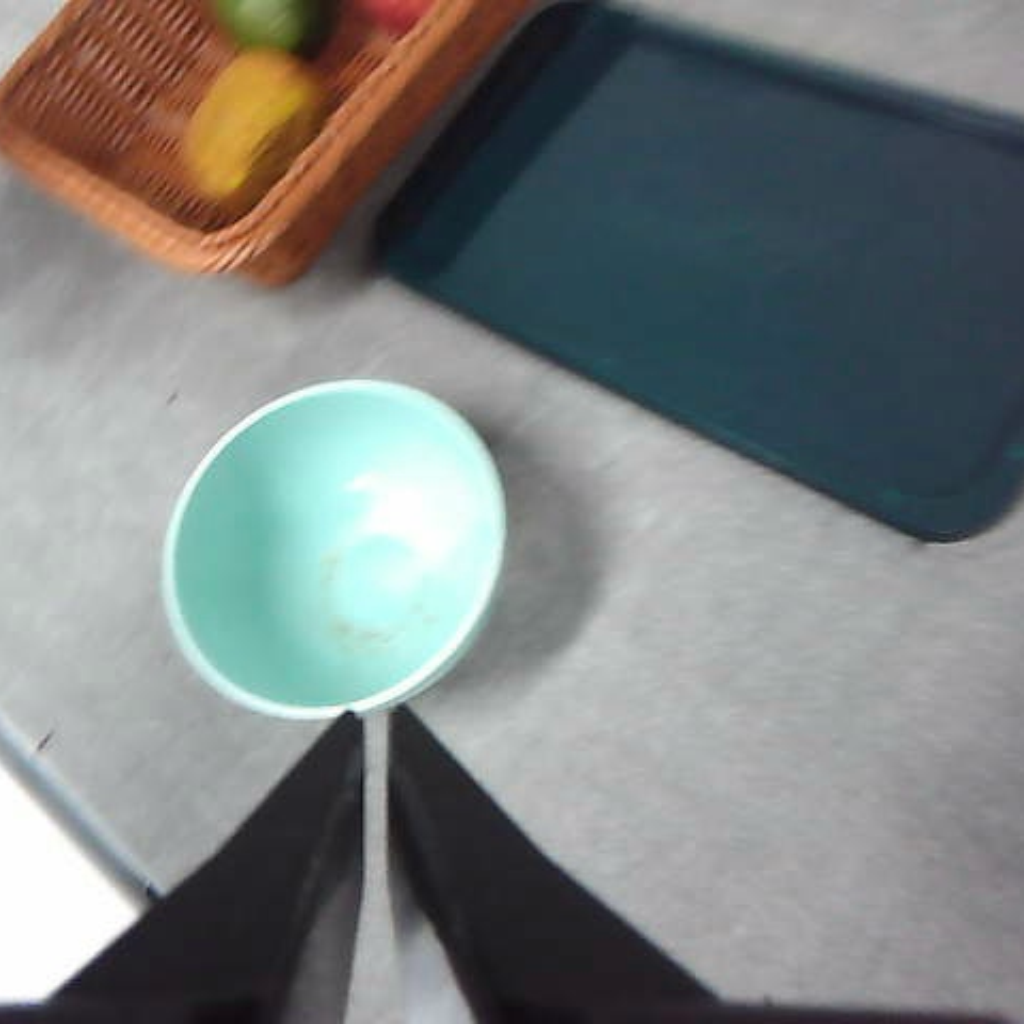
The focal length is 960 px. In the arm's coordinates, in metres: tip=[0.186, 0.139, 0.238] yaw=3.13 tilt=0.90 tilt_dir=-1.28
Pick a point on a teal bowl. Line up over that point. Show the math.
Teal bowl: pixel (338, 542)
Where the gripper would land: (602, 898)
Error right in the picture ~ -0.086 m
Error up in the picture ~ 0.128 m
Picture right, in the arm's axes = (cos(yaw), sin(yaw)) = (cos(3.13), sin(3.13)) = (-1.000, 0.012)
Picture up, in the arm's axes = (-sin(yaw), cos(yaw)) = (-0.012, -1.000)
Move = error right * picture right + error up * picture up = -0.086 * (-1.000, 0.012) + 0.128 * (-0.012, -1.000) = (0.084, -0.129) m
Goal = tip + move = (0.186, 0.139) + (0.084, -0.129) = (0.270, 0.010) m
Length of the move = sqrt(0.084**2 + (-0.129)**2) = 0.154 m
Already lined up (within 0.02 m)? 0.154 >= 0.02, so no
